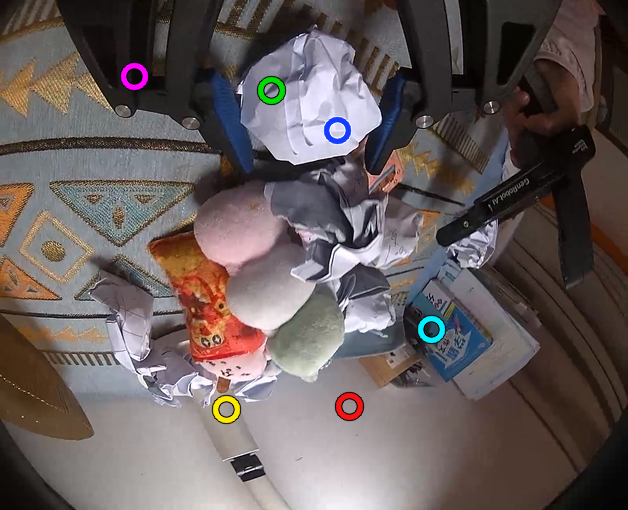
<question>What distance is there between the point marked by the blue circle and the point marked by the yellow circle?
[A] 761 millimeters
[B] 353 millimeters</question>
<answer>[B] 353 millimeters</answer>
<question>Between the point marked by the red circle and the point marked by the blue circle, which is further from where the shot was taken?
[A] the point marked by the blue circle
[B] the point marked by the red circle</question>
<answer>[B] the point marked by the red circle</answer>
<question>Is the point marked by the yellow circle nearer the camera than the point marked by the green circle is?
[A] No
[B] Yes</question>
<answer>[A] No</answer>
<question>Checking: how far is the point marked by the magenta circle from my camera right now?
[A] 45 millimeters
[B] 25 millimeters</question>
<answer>[A] 45 millimeters</answer>
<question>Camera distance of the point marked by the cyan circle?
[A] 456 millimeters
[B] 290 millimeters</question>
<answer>[A] 456 millimeters</answer>
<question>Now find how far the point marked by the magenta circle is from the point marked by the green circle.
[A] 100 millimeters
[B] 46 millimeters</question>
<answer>[B] 46 millimeters</answer>
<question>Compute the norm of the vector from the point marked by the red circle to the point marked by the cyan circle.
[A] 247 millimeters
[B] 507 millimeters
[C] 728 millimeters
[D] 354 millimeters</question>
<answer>[A] 247 millimeters</answer>
